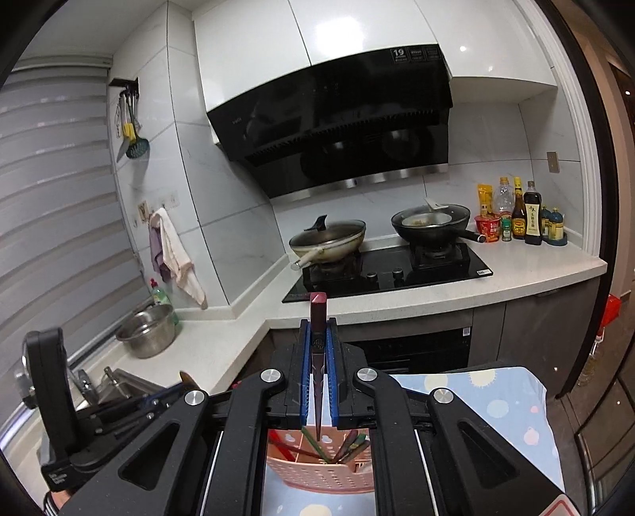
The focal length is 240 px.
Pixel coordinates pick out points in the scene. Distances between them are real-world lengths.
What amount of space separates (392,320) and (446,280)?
0.743 feet

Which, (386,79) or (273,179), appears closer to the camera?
(386,79)

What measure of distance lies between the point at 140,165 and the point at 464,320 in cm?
129.8

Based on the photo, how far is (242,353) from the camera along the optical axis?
658 millimetres

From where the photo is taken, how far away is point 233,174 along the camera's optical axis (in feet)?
3.192

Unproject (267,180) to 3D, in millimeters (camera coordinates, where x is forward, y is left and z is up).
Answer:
(1106, 247, 414)

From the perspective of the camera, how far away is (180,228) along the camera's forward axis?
0.782 m

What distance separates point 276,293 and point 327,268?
23.5 centimetres

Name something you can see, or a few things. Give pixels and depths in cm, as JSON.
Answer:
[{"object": "pink perforated utensil holder", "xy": [318, 474], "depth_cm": 24.9}, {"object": "dark maroon chopstick", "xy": [318, 349], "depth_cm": 11.3}]

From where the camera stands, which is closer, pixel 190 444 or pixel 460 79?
pixel 190 444

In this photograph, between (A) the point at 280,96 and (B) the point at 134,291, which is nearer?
(A) the point at 280,96

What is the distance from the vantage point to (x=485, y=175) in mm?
951

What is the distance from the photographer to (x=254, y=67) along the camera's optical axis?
0.670 metres

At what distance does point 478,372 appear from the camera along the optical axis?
0.415 m

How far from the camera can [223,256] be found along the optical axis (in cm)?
86.0

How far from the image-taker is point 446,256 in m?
0.845

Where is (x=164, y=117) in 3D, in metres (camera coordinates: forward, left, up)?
(0.635, 0.559, 0.540)

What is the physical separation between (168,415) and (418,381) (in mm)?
521
